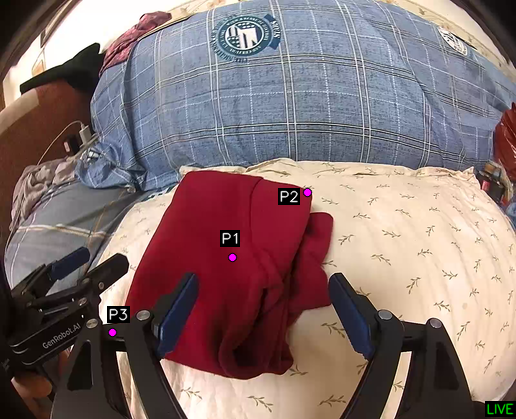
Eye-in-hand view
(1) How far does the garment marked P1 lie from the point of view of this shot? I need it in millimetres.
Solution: 184 mm
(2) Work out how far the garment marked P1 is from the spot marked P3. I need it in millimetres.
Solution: 132 mm
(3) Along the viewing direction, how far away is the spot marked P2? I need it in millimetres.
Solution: 241 mm
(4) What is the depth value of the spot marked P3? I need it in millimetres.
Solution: 57 mm
